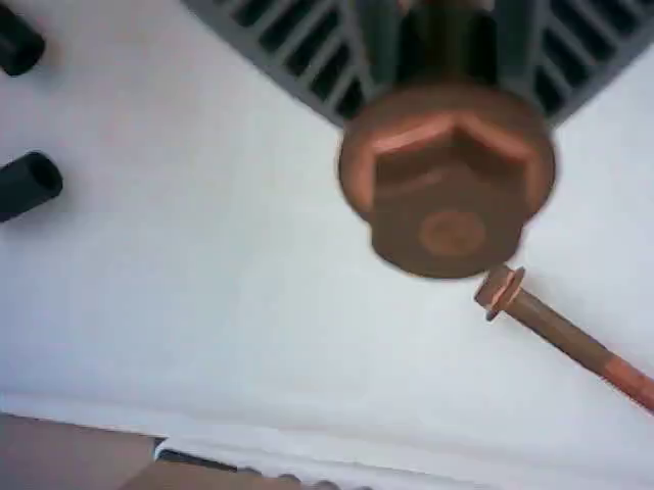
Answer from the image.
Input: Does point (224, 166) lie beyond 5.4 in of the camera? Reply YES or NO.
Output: YES
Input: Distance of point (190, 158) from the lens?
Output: 10.1 in
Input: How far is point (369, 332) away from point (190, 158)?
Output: 5.4 in
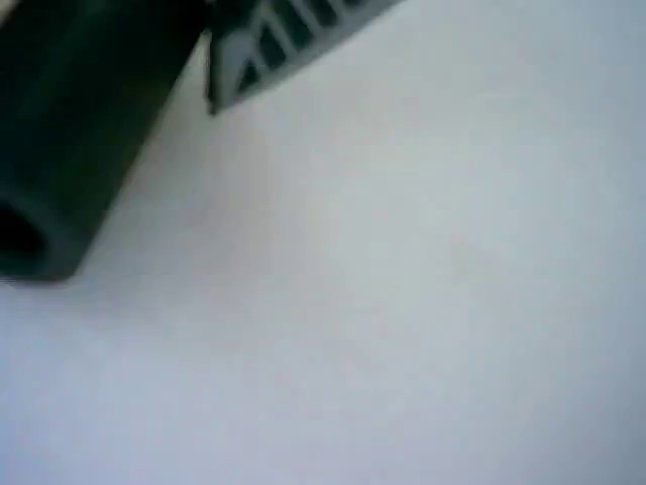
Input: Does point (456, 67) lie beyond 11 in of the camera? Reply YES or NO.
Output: NO
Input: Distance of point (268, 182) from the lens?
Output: 5.3 in
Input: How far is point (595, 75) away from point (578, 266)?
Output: 2.2 in
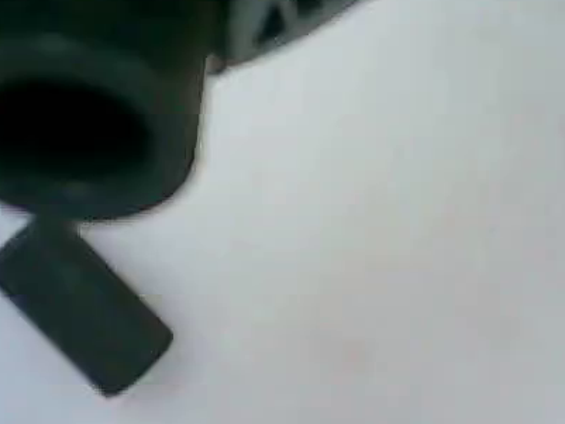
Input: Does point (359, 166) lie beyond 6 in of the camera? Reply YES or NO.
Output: YES
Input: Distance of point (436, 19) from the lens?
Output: 12.8 in
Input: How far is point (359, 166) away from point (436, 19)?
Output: 3.5 in
